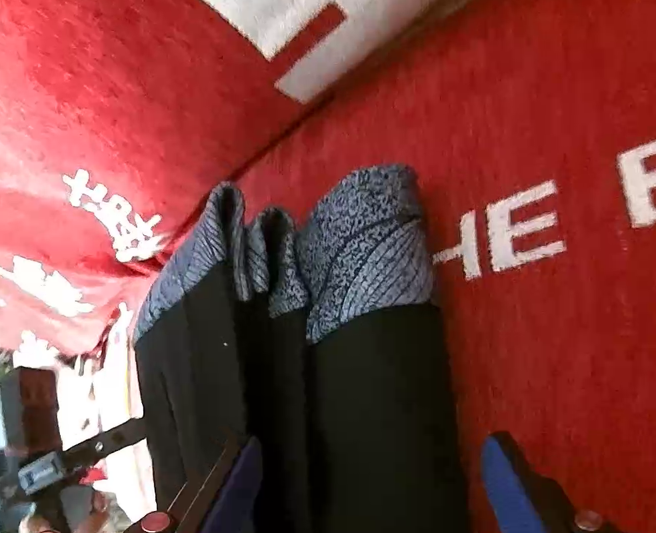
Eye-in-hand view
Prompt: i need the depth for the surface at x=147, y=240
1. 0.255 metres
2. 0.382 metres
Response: 2

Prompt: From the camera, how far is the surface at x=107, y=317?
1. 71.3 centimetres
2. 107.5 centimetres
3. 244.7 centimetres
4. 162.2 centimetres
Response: 1

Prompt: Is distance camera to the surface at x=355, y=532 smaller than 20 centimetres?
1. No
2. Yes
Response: 2

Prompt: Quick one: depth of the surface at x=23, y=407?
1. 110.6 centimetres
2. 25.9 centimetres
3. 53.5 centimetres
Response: 2

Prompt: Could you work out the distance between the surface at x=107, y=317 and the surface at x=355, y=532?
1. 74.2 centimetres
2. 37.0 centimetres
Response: 1

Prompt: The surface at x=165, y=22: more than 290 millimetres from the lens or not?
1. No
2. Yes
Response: 1

